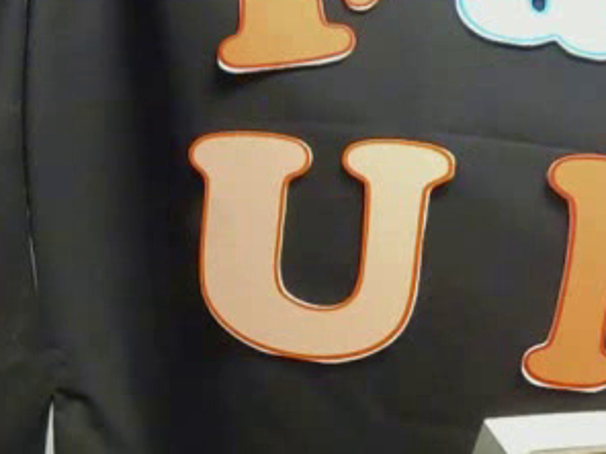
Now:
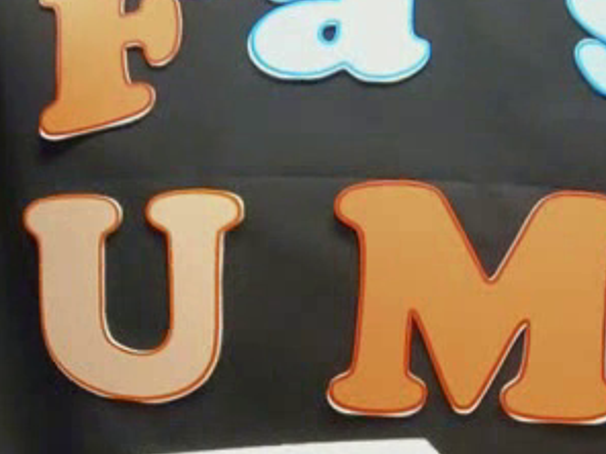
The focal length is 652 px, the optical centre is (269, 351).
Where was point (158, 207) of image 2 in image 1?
[357, 155]
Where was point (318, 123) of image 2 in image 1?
[526, 90]
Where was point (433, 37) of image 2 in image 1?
out of view
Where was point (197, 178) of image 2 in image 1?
[401, 130]
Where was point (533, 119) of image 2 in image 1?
out of view
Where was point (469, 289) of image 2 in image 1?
out of view
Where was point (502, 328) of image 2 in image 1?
out of view
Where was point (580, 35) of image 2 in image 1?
out of view
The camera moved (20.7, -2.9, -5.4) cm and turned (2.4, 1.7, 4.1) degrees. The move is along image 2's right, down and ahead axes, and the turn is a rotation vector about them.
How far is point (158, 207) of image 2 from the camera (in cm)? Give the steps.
Same point in image 1: (357, 155)
Lens distortion: too large to triangulate
Estimated depth ≈ 81.2 cm
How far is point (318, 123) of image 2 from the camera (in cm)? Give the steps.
Same point in image 1: (526, 90)
Lens distortion: too large to triangulate
Estimated depth ≈ 76.0 cm
